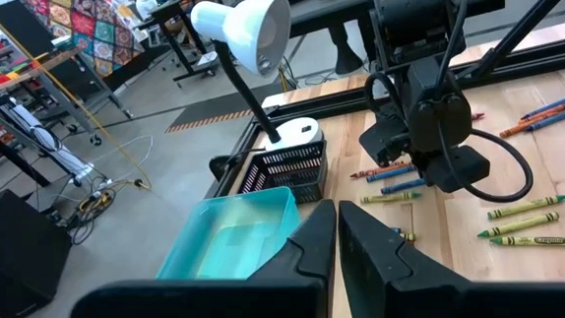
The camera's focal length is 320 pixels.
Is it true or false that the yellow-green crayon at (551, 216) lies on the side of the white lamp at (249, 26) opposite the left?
true
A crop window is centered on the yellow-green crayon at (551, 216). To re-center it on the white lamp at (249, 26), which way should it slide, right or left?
left
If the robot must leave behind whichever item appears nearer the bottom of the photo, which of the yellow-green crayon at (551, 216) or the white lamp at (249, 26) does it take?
the white lamp
